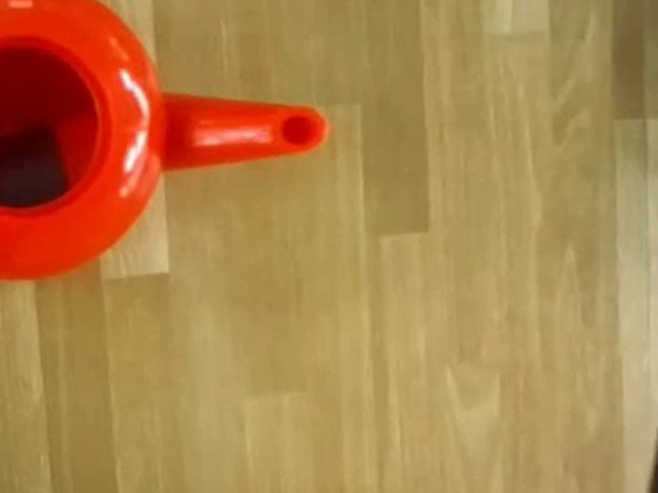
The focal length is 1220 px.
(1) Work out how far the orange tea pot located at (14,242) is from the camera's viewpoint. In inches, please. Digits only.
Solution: 15
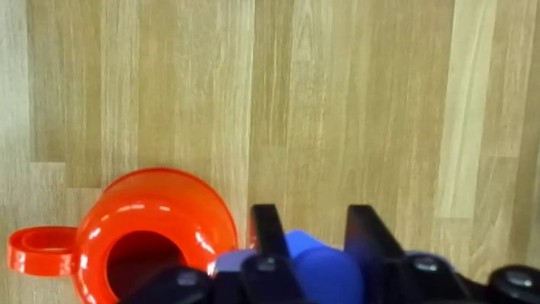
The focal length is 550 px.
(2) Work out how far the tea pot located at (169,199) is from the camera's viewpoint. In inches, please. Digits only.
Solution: 13
